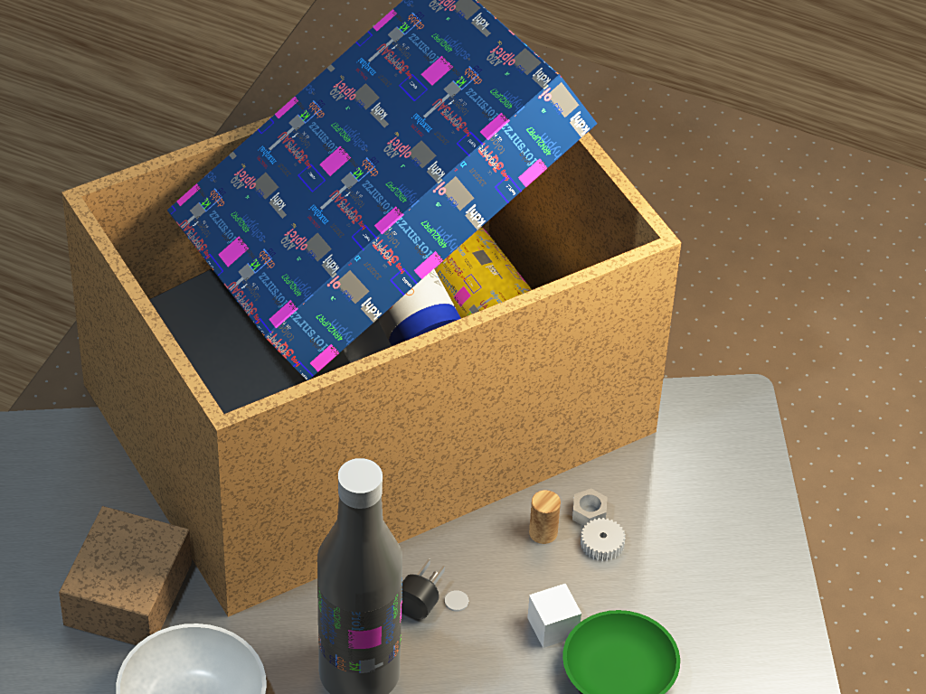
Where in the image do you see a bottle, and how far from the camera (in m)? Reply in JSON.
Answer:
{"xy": [359, 589], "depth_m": 1.887}

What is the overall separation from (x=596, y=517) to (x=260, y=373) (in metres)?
0.292

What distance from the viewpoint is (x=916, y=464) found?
216.0cm

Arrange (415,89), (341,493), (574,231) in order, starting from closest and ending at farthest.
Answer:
(341,493) → (415,89) → (574,231)

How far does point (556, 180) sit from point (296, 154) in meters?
0.241

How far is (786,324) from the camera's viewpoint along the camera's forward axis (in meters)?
2.254

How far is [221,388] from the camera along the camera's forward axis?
1.998 m

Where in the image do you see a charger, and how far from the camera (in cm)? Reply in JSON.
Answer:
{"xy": [420, 593], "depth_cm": 202.6}

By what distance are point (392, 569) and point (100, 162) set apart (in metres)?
1.528

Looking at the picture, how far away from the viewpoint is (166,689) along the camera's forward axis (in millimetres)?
1991

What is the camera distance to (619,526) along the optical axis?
2107 millimetres

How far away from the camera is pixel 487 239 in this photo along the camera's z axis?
2211mm

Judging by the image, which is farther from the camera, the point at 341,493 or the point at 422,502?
the point at 422,502

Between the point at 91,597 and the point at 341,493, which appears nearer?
the point at 341,493

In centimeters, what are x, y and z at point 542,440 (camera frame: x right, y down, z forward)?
(6.1, 7.2, 209.4)

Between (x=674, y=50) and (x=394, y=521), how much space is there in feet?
5.056

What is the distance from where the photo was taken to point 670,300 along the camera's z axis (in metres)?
2.051

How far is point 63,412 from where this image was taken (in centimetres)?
216.6

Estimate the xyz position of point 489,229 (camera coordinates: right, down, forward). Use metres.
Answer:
(0.023, -0.100, 2.299)
